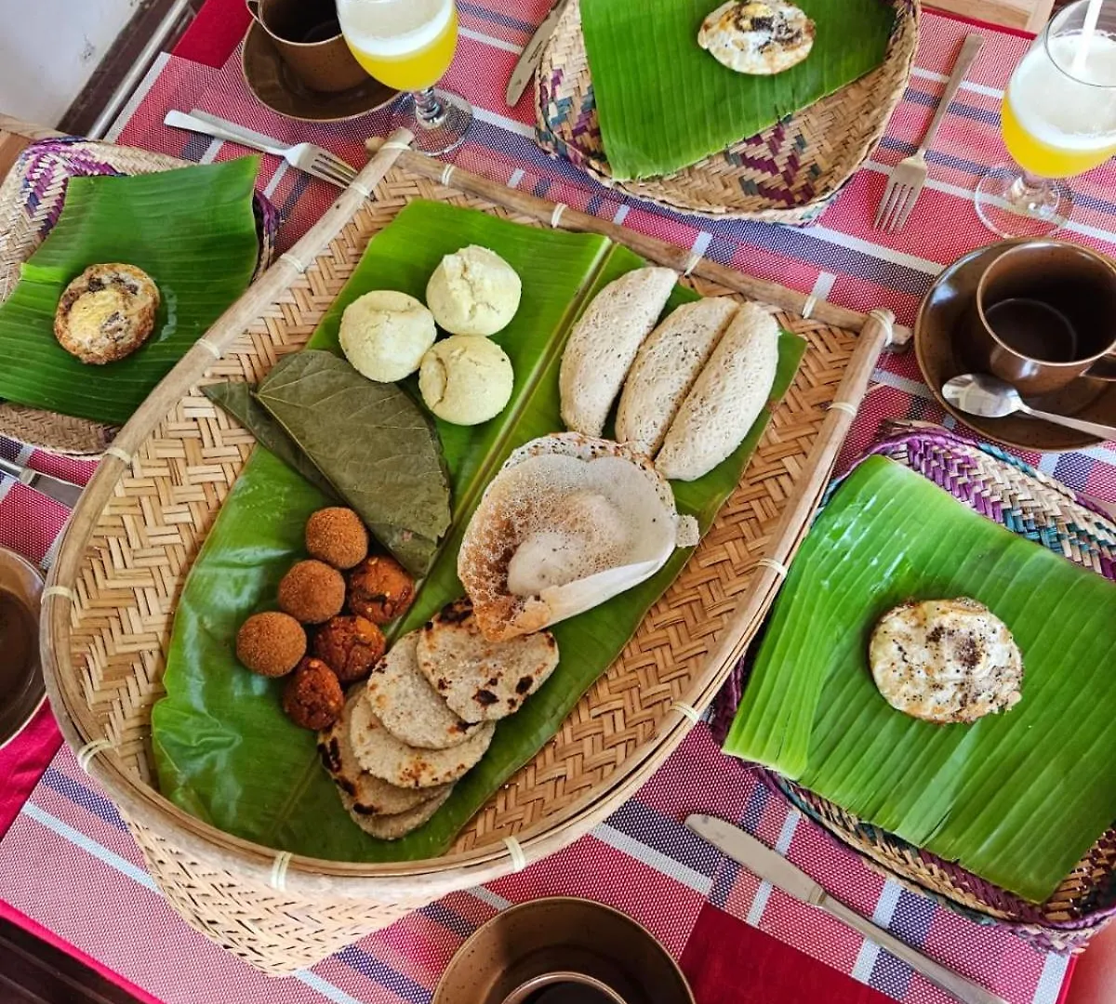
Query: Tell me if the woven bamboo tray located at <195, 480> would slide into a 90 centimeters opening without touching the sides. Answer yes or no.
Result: yes
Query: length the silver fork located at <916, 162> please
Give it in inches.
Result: 6.3 inches
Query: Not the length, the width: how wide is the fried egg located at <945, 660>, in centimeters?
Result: 9.9 centimeters
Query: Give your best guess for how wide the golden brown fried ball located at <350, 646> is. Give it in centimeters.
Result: 4.5 centimeters
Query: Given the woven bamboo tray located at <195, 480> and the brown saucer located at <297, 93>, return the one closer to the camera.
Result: the woven bamboo tray
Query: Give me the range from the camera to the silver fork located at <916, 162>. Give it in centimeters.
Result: 90.5 centimeters
